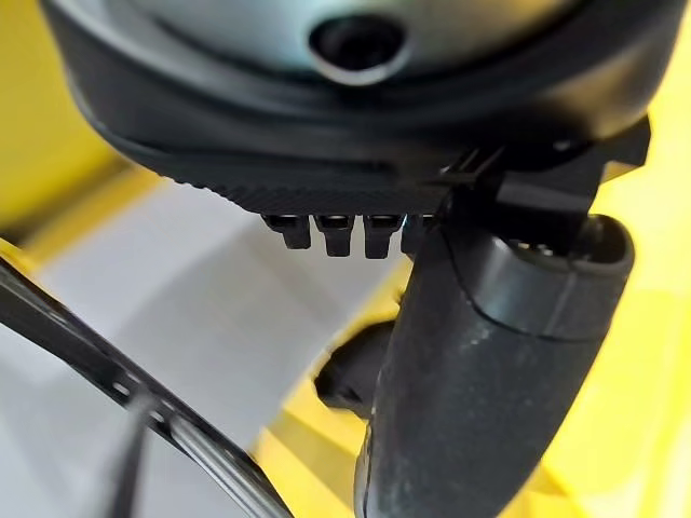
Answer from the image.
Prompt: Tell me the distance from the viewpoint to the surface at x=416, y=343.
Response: Roughly 8.0 centimetres.

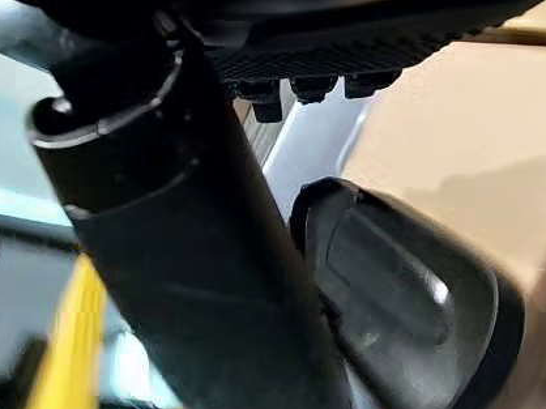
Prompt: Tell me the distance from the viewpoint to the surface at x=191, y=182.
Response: Roughly 6.0 centimetres.

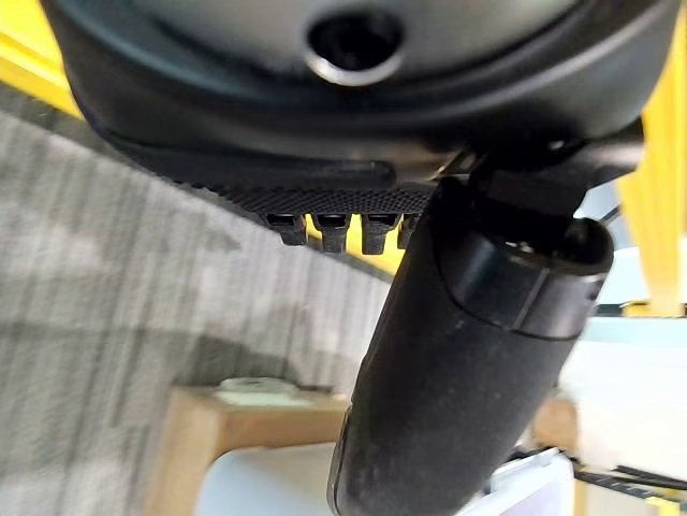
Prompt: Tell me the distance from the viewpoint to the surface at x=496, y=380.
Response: Roughly 6.6 centimetres.

